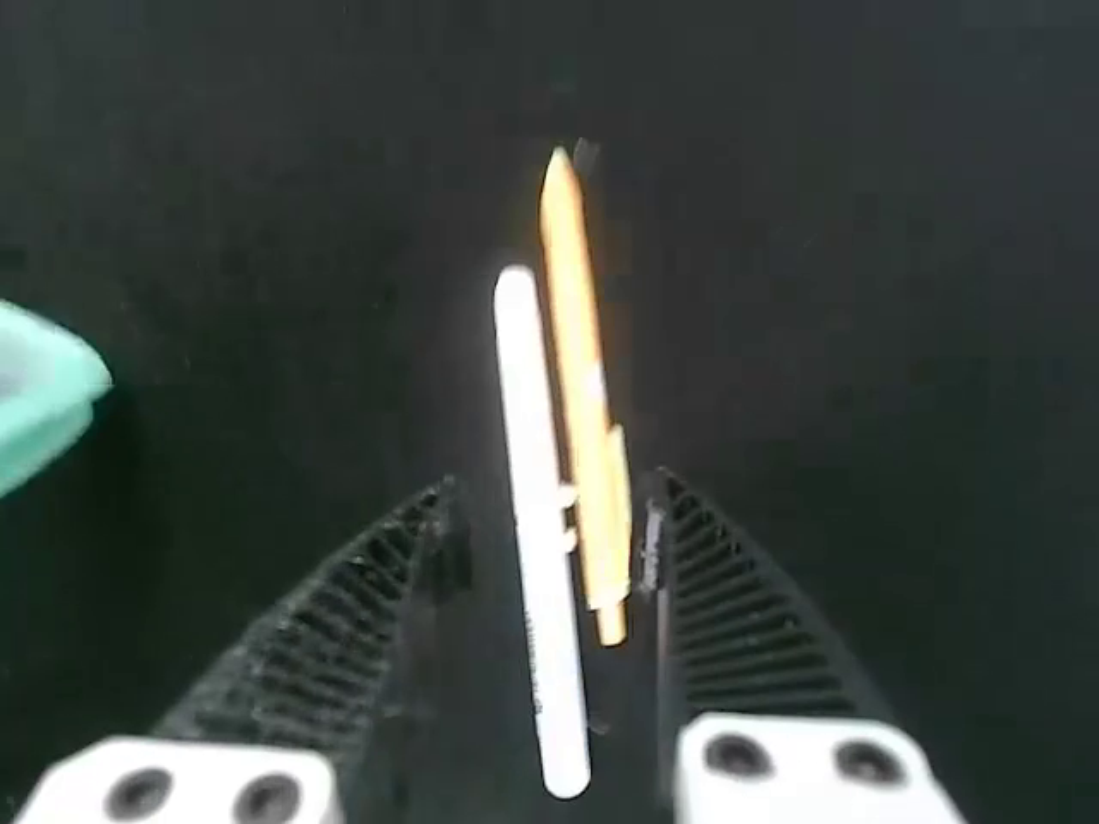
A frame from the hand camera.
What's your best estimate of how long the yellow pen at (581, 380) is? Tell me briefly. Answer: About 147 mm, I think.
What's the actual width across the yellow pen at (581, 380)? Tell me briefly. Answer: About 13 mm.
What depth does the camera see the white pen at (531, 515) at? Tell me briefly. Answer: Approximately 214 mm.
